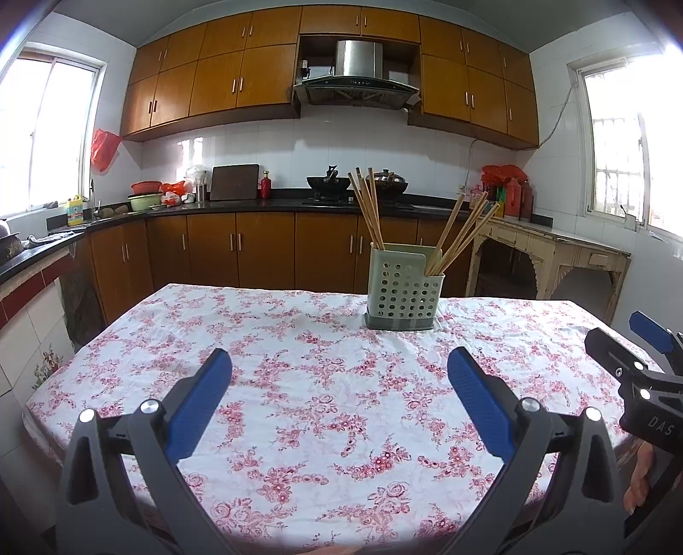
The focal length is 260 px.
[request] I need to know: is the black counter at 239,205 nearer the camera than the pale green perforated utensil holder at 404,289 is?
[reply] No.
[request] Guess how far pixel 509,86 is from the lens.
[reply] 1.36 m.
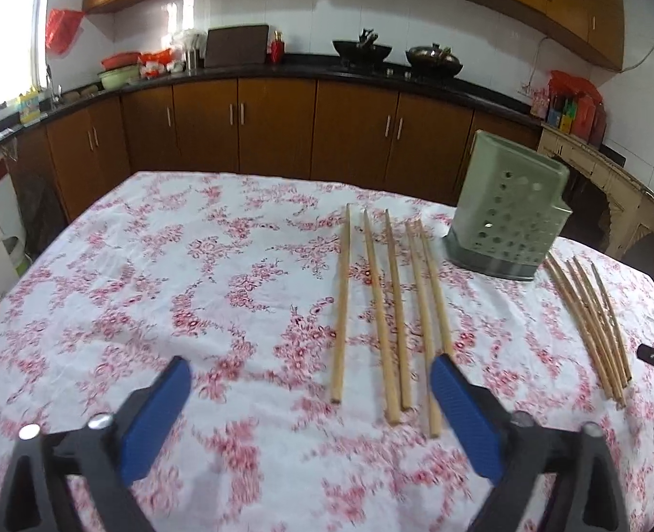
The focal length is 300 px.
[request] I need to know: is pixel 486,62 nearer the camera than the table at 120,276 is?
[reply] No.
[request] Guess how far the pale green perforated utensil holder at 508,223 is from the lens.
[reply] 0.26 m.
